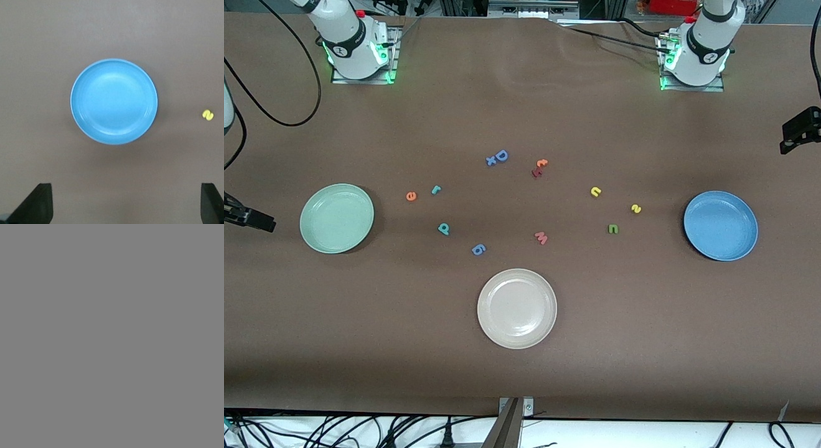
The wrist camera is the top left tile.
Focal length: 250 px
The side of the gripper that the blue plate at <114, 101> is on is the left.
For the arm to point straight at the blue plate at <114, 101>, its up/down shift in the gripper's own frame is 0.4 cm up.
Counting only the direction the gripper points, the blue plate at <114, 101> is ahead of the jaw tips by 43.1 cm.
